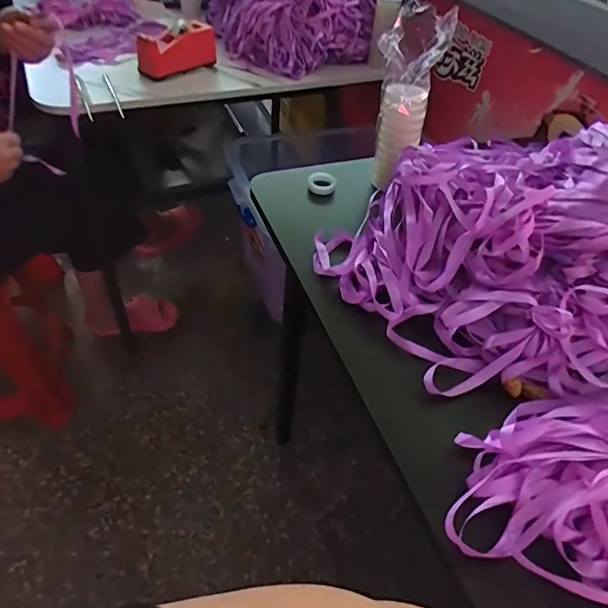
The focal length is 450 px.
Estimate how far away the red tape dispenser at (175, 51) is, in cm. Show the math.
Edges: (137, 61), (215, 40)
Actual span ≈ 16.6 cm
Span in pixels = √((215 − 137)² + (61 − 40)²) = 81 px
Distance from the camera = focal length × actual span / span in pixels = 450 × 16.6 / 81 = 92.2 cm
